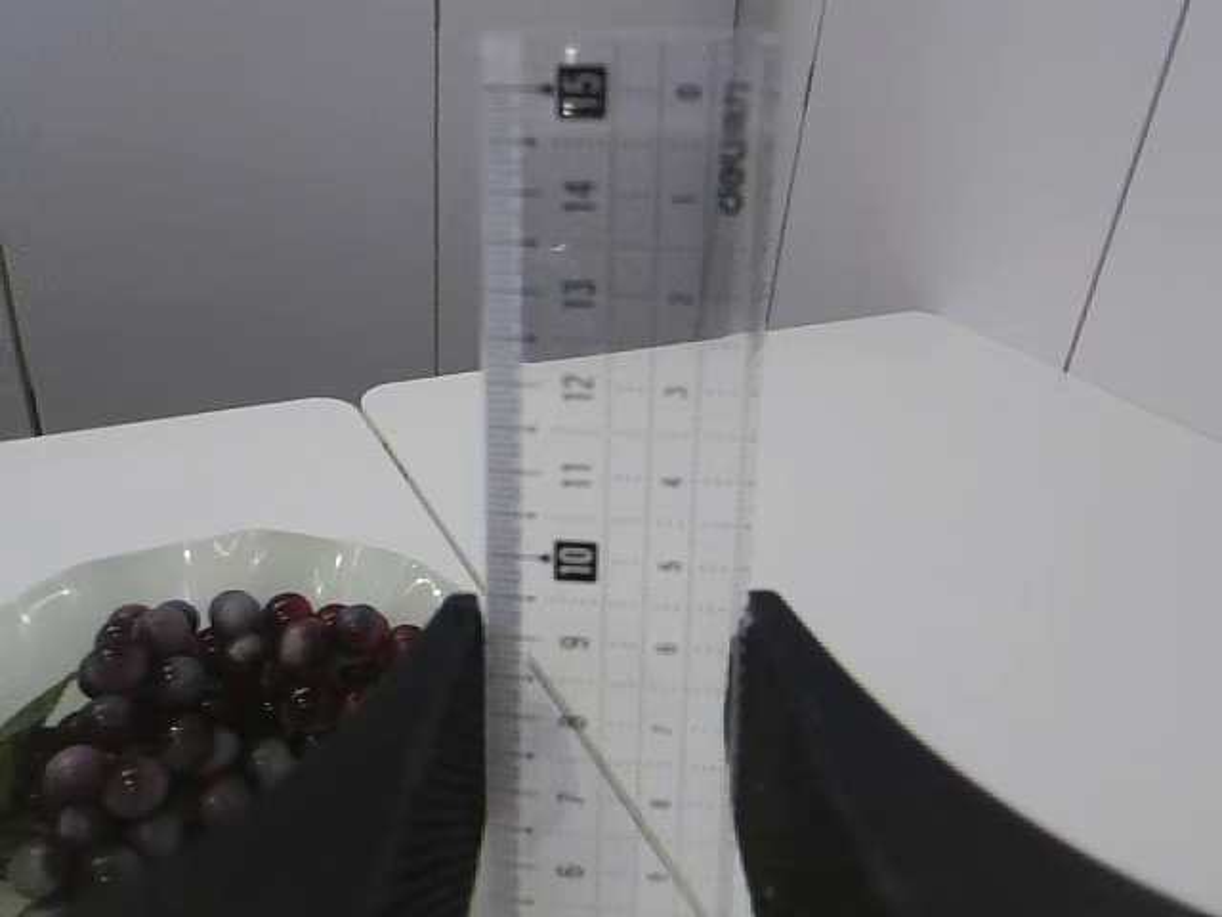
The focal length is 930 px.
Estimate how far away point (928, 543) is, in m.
0.580
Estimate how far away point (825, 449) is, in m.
0.689
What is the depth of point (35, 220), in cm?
88.9
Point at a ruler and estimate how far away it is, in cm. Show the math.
Position in the image: (625, 142)
Opposite edges: (487, 472), (751, 475)
Span in the image = sqrt((751 - 487)**2 + (475 - 472)**2) = 264 px
Actual span ~ 3.0 cm
Distance = focal length * actual span / span in the image = 930 * 3.0 / 264 = 10.6 cm
